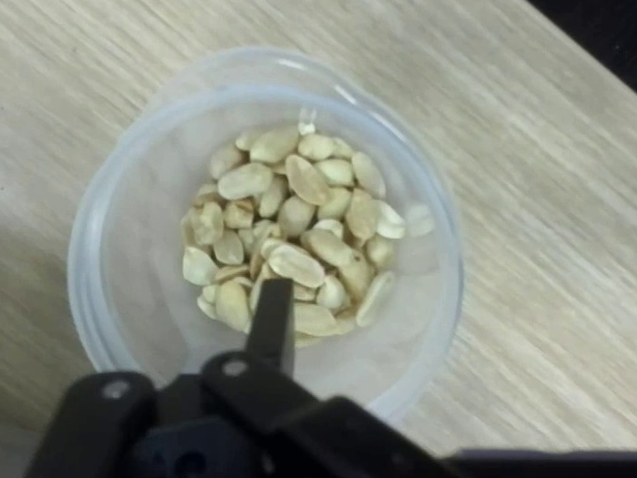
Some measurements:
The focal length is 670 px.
Work out how far the bowl at (140, 226) is from the camera's viewpoint. A rough figure will do. Reply in plain English.
Relative to the camera, the bowl at (140, 226) sits at a depth of 19 centimeters.
Work out how far the nuts at (297, 217) is from the camera's viewpoint. A rough figure will do. Reply in plain English.
Relative to the camera, the nuts at (297, 217) sit at a depth of 20 centimeters.
Work out how far the point at (257, 444) is from the camera's viewpoint. A rough figure will do. Reply in plain English.
Relative to the camera, the point at (257, 444) sits at a depth of 10 centimeters.
Work out how far the table at (0, 28) is from the camera's viewpoint. A rough figure will do. Reply in plain English.
Relative to the camera, the table at (0, 28) sits at a depth of 21 centimeters.
Work out how far the point at (599, 477) is from the camera's viewpoint. A rough figure will do. Reply in plain English.
Relative to the camera, the point at (599, 477) sits at a depth of 9 centimeters.
Work out how far the point at (531, 249) is from the camera's viewpoint. A rough figure will do. Reply in plain English.
Relative to the camera, the point at (531, 249) sits at a depth of 22 centimeters.
What's the depth to the point at (561, 393)? A rough figure will do. Reply in plain English.
The depth at the point at (561, 393) is 23 centimeters.
Is the point at (338, 232) farther from the camera than the point at (129, 422)? Write 1 for yes and 0 for no.
1
